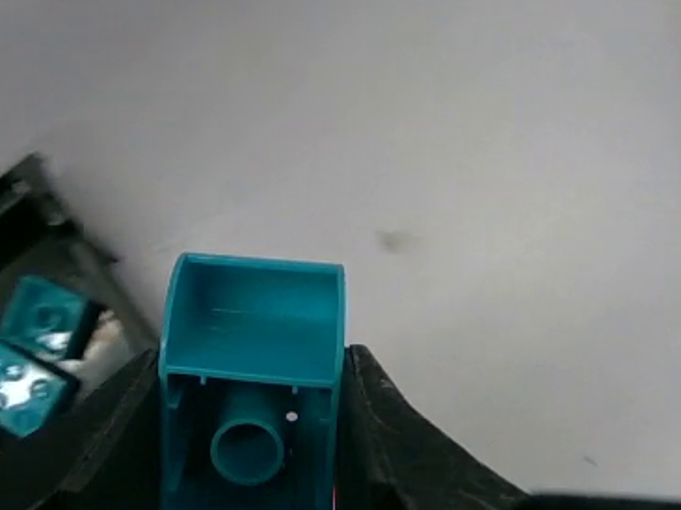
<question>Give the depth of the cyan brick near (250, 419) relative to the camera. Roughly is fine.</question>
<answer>around 5 inches</answer>
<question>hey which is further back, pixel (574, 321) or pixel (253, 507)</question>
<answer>pixel (574, 321)</answer>
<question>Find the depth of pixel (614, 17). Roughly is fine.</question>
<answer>around 16 inches</answer>
